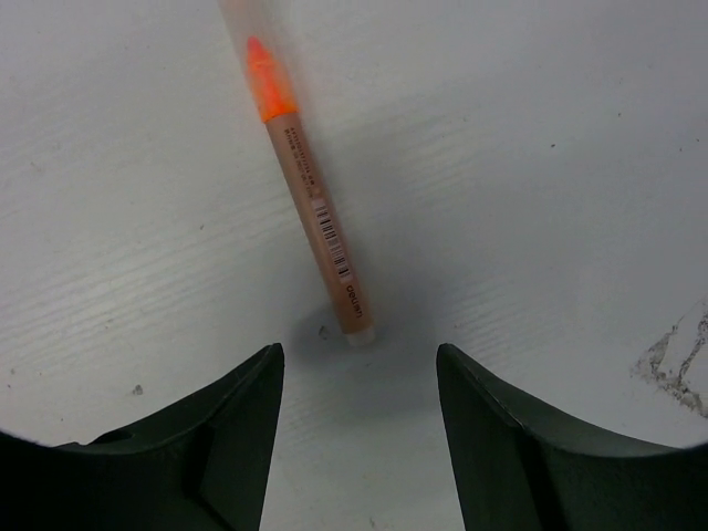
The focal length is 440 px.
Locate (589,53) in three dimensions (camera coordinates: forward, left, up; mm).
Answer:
(142, -75, 72)

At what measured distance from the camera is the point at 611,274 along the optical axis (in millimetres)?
155

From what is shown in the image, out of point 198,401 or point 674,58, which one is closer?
point 198,401

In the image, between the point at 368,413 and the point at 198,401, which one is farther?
the point at 368,413

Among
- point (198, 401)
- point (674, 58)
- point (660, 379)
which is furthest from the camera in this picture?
point (660, 379)

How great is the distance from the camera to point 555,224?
152 millimetres

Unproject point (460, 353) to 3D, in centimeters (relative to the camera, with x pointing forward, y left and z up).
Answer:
(13.3, -3.0, -2.5)

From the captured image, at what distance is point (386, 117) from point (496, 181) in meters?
0.043

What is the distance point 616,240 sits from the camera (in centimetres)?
15.3

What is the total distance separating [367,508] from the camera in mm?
172

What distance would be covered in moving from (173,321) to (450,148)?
0.383 feet

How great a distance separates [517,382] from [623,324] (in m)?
0.044

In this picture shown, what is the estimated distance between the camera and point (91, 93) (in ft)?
0.475

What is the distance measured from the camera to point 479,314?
158 mm

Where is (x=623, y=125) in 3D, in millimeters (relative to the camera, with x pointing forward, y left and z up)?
(146, -89, 50)

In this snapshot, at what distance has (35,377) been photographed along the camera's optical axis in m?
0.163

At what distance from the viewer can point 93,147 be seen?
0.148m

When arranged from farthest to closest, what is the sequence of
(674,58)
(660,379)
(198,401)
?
(660,379) → (674,58) → (198,401)

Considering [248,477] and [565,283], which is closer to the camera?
[248,477]

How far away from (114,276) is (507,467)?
0.472 feet

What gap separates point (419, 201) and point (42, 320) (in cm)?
14.5

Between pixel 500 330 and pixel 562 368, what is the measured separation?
0.029 m

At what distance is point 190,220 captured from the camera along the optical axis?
15.2 centimetres
